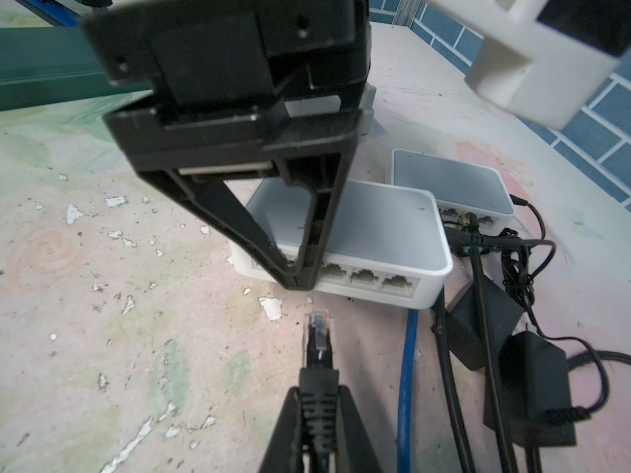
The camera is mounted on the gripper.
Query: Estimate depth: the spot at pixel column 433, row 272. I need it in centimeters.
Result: 11.3 centimeters
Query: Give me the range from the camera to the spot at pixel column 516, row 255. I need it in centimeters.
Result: 22.4 centimeters
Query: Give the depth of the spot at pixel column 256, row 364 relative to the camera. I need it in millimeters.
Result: 146 millimeters
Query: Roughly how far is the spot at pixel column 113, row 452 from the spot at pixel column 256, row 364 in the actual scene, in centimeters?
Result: 6.8 centimeters
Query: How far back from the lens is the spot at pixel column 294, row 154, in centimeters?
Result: 6.5 centimeters
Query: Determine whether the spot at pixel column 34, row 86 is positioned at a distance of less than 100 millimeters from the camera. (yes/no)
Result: no
